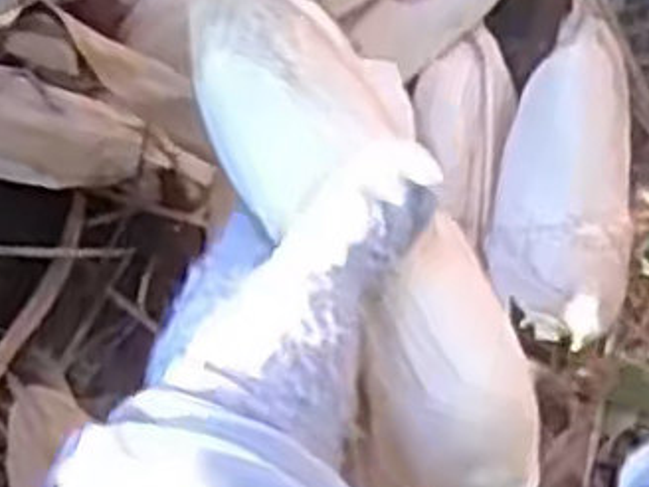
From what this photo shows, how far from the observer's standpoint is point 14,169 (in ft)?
2.645

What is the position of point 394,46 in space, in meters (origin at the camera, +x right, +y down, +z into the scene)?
(0.042, -0.119, 0.858)

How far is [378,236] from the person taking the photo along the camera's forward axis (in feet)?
1.392

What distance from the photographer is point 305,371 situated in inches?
15.84

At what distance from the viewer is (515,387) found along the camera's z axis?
44.3cm

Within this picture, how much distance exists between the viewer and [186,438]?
38.3 centimetres

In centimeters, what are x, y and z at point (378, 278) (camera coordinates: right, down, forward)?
(1.6, 1.0, 43.1)

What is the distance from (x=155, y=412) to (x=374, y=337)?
7.2cm

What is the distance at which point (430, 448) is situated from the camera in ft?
1.420

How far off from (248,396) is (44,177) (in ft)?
1.414

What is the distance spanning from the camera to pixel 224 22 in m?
0.473

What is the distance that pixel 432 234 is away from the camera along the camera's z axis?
441 mm

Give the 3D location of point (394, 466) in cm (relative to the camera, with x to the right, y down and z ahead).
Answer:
(2.1, 6.6, 43.5)

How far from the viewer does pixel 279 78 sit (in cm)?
46.2

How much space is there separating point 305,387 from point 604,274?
1.463ft

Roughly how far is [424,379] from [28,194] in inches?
17.69
